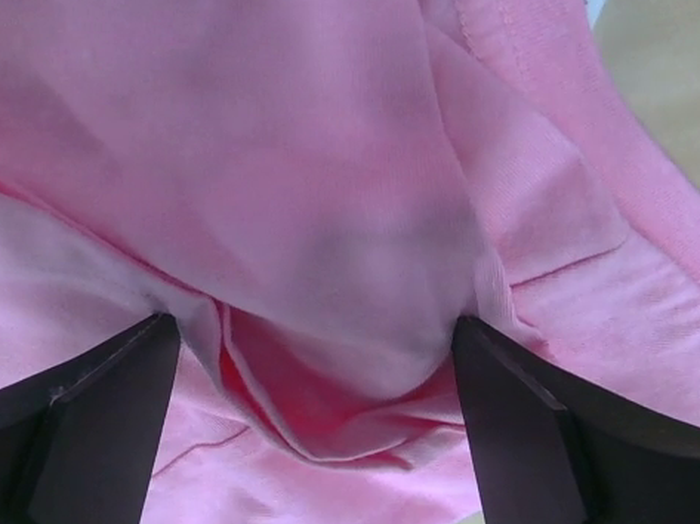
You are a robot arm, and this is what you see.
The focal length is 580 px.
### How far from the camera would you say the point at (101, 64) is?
Roughly 11.8 cm

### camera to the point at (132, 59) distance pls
Roughly 11.7 cm

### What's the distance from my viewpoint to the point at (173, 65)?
Roughly 11.8 cm

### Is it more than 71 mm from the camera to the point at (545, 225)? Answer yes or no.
Yes

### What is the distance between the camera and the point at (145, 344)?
Roughly 12.2 cm

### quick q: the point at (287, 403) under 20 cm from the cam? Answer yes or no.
Yes

